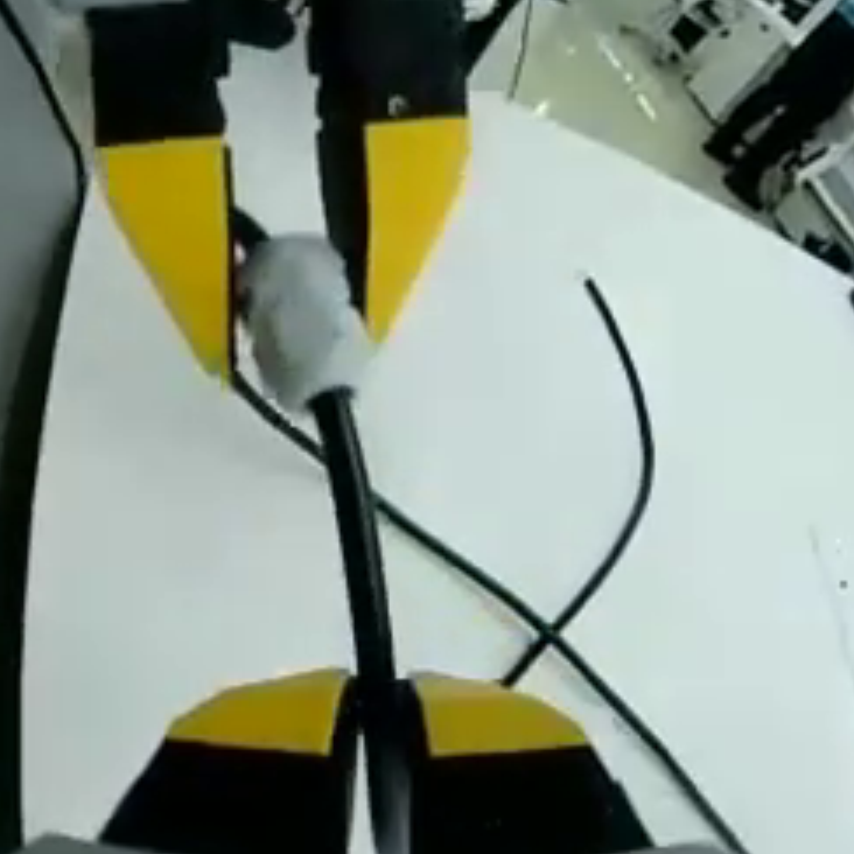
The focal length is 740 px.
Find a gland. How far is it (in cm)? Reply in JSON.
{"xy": [292, 320], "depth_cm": 12.1}
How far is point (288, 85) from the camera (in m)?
0.54
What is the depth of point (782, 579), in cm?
47.8
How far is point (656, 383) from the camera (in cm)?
54.1
